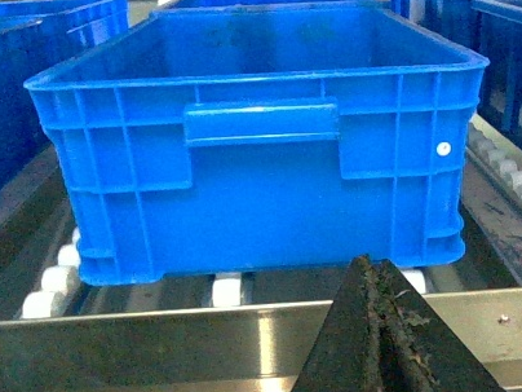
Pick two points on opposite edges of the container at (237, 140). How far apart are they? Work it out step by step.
True size ≈ 29.0 cm
Edge pixels: (57, 152), (466, 127)
Size in the image = √((466 − 57)² + (152 − 127)²) = 410 px
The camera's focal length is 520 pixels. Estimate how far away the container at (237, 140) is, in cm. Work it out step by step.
Depth = focal length × true size / size in the image = 520 × 29.0 / 410 = 36.8 cm
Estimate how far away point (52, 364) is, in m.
0.355
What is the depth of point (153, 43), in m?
0.667
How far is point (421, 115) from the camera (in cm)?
36.1
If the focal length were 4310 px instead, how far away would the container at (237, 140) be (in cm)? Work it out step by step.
Depth = focal length × true size / size in the image = 4310 × 29.0 / 410 = 304.9 cm
